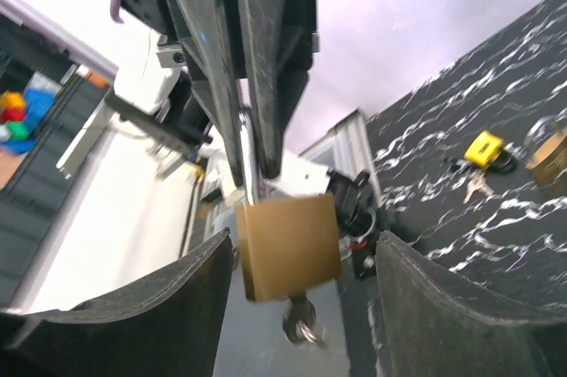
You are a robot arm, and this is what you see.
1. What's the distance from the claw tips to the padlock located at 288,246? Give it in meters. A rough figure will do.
0.03
